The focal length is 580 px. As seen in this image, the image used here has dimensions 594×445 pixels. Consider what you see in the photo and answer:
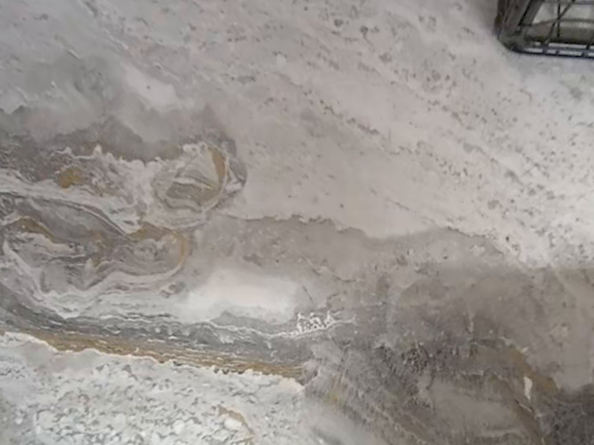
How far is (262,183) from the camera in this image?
0.623ft

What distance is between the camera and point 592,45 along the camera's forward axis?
0.17 m

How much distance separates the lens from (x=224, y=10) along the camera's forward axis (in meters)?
0.20

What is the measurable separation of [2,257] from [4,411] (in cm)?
4.4

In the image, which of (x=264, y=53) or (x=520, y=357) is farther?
(x=264, y=53)

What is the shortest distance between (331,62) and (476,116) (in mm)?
48

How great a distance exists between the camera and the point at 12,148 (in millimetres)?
201

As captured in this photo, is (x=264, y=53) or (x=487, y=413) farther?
(x=264, y=53)

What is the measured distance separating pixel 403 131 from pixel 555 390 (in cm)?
9.2

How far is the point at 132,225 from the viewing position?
0.638 feet

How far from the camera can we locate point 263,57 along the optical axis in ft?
0.64

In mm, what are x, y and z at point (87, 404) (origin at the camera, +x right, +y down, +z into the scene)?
(-63, 54, 191)

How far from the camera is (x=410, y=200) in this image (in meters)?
0.18

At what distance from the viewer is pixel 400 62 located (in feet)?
0.61

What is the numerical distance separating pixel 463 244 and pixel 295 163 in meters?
0.06

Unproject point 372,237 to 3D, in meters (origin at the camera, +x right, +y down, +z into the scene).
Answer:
(0.025, 0.005, 0.184)

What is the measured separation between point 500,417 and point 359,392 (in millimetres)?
47

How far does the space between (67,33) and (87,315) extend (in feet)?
0.26

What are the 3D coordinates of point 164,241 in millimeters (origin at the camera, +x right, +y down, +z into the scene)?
(-39, 7, 193)

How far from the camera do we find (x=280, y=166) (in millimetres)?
190
